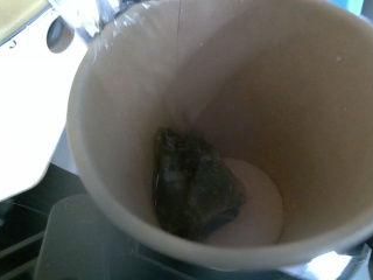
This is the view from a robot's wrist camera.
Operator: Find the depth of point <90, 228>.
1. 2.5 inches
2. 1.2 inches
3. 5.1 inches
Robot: 1.
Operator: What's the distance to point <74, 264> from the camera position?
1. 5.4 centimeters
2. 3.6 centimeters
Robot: 1.
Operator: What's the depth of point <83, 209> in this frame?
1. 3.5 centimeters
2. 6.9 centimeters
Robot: 2.
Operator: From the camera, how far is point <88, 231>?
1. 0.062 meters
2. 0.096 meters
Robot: 1.
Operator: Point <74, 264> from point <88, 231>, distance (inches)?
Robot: 0.4 inches
